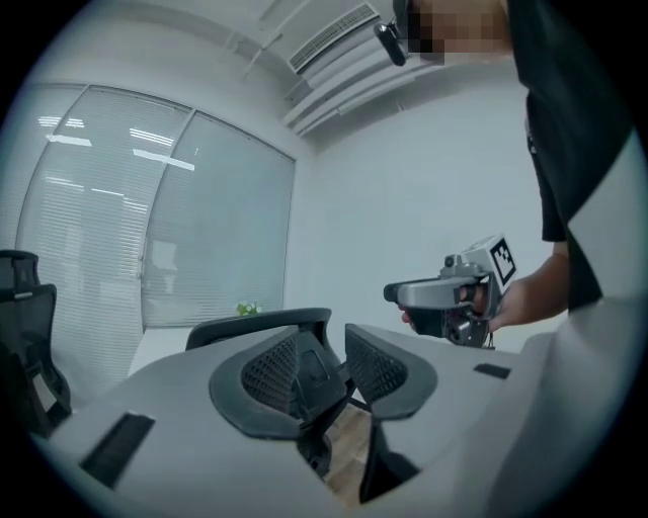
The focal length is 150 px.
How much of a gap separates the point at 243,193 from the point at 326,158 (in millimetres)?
1063

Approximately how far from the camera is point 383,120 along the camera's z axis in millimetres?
1179

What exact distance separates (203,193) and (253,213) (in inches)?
16.44

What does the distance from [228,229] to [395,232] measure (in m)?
1.220

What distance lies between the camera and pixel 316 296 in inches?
55.47

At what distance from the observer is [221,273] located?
965mm

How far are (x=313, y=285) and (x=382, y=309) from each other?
2.243 ft

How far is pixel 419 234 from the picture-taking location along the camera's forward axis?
923mm

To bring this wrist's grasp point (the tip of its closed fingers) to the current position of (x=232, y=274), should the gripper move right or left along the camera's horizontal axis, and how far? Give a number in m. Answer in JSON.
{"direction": "left", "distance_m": 0.682}

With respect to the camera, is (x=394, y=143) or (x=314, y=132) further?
(x=314, y=132)

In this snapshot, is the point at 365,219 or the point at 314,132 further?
the point at 314,132

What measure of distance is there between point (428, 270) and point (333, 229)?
33.85 inches

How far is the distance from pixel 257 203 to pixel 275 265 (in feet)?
1.826

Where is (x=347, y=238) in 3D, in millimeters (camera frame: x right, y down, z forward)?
(206, -159, 1286)

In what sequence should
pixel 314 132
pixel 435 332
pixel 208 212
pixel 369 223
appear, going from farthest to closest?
1. pixel 314 132
2. pixel 369 223
3. pixel 208 212
4. pixel 435 332

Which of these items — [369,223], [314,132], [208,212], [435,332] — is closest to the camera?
[435,332]

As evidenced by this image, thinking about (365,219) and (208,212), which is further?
(365,219)

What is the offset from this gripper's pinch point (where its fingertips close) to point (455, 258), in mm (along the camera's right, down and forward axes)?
(187, -51, 76)

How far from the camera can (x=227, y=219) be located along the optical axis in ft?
3.299

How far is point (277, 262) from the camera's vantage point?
1.330 m

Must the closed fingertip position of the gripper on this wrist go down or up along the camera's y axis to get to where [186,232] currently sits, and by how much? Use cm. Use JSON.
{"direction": "up", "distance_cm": 21.4}

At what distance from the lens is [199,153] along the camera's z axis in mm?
807

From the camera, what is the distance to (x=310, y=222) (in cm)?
160.4

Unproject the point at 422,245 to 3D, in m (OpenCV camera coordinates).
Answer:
(0.653, -0.076, 0.904)

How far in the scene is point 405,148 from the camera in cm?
102.7

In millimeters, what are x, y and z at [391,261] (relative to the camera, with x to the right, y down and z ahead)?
(479, 33, 1027)

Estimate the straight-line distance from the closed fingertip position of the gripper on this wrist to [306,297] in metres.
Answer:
1.431
